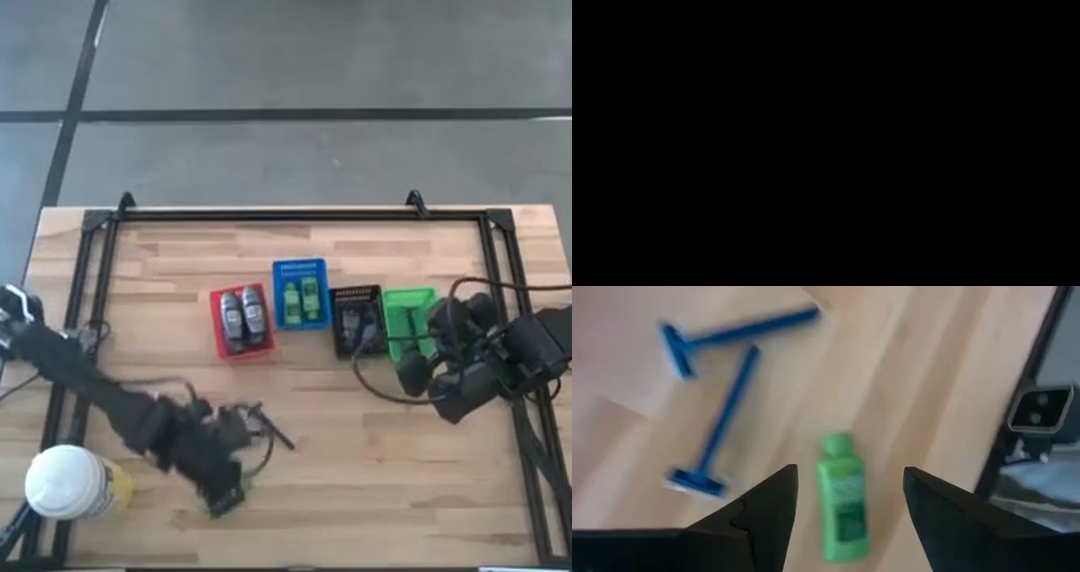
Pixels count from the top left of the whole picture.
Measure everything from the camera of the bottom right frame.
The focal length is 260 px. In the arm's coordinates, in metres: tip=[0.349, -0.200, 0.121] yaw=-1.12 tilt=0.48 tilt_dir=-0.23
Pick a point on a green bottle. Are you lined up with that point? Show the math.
Green bottle: pixel (843, 496)
Going straight down, the gripper lands at: (800, 457)
Gap right in the picture: about 0.029 m
Gap up in the picture: about -0.028 m
Picture right, in the arm's axes = (cos(yaw), sin(yaw)) = (cos(-1.12), sin(-1.12)) = (0.436, -0.900)
Picture up, in the arm's axes = (-sin(yaw), cos(yaw)) = (0.900, 0.436)
Move = gap right * picture right + gap up * picture up = 0.029 * (0.436, -0.900) + (-0.028) * (0.900, 0.436) = (-0.013, -0.038) m
Goal = tip + move = (0.349, -0.200) + (-0.013, -0.038) = (0.336, -0.238) m
Distance to move = sqrt((-0.013)^2 + (-0.038)^2) = 0.040 m
Lined up (within 0.02 m)? 0.040 >= 0.02, so no
